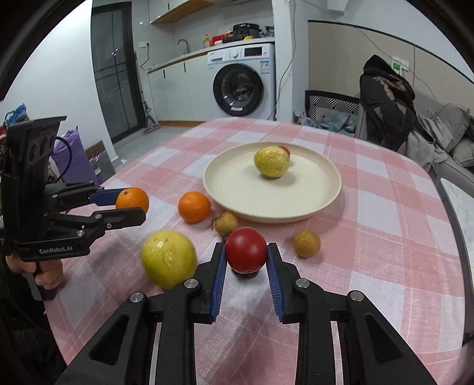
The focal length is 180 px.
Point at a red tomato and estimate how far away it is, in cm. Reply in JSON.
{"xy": [246, 250], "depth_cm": 10.8}
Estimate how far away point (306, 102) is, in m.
1.521
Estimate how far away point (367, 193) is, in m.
0.242
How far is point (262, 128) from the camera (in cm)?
46.6
